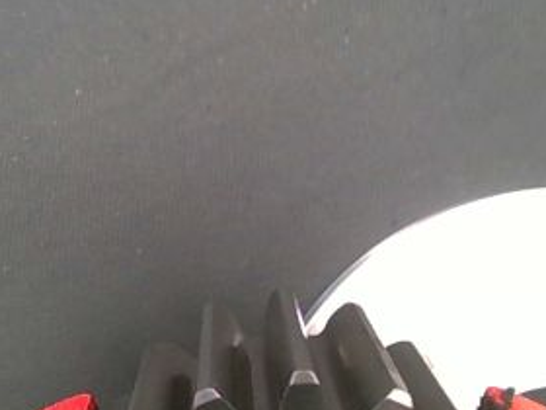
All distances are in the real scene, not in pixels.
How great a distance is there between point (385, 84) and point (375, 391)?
0.344 feet

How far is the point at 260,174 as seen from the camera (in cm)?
17.1

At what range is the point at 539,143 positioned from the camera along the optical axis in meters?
0.175

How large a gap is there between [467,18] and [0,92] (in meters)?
0.107

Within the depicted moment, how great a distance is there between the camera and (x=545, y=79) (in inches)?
6.88

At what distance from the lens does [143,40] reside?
168 millimetres

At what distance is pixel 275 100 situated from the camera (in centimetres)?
17.1

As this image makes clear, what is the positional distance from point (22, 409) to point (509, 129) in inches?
5.09

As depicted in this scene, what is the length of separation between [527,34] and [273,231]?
73 millimetres

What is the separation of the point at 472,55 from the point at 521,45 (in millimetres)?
11

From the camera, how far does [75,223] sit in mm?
168

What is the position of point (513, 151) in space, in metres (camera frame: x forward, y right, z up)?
(0.175, 0.055, 0.012)

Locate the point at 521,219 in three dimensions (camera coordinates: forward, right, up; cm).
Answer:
(16.7, 5.4, -0.3)

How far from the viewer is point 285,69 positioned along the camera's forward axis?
17.0 cm

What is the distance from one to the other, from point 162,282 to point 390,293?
0.051 metres

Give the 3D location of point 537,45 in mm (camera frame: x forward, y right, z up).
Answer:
(174, 60, 36)

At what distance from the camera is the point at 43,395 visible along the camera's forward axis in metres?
0.170

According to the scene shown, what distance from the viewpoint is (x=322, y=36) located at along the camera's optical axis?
0.560 ft
